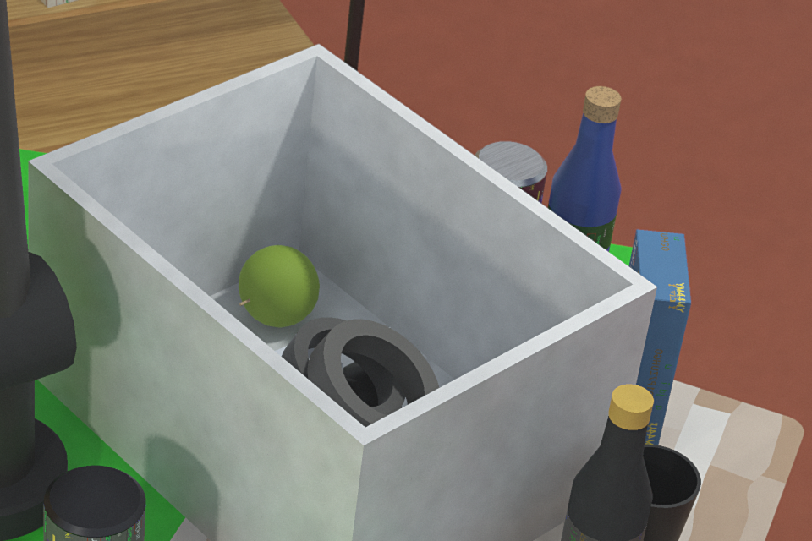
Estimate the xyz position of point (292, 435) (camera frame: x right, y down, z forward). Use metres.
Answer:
(-0.082, 0.119, 1.676)

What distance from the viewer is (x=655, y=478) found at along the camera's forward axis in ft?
6.039

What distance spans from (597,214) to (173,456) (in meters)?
0.434

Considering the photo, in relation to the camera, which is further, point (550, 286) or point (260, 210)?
point (260, 210)

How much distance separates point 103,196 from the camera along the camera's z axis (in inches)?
74.30

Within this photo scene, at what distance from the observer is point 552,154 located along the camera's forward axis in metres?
3.567

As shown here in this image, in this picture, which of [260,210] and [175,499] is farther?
[260,210]

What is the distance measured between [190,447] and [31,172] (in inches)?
9.88

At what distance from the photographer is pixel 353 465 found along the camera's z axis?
1.628 meters

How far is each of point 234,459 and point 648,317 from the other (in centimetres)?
33.6

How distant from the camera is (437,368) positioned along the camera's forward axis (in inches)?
79.18

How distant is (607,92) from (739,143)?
1717 millimetres

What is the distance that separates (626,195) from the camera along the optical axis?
3.503 meters

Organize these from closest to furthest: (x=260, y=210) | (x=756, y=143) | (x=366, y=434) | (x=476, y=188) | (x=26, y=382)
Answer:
1. (x=366, y=434)
2. (x=26, y=382)
3. (x=476, y=188)
4. (x=260, y=210)
5. (x=756, y=143)

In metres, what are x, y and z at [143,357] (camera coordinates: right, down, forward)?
(-0.203, 0.067, 1.800)

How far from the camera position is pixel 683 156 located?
359.7 centimetres

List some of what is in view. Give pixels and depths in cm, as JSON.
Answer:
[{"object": "bottle", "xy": [614, 476], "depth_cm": 168.3}]

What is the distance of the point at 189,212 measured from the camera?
1975 millimetres
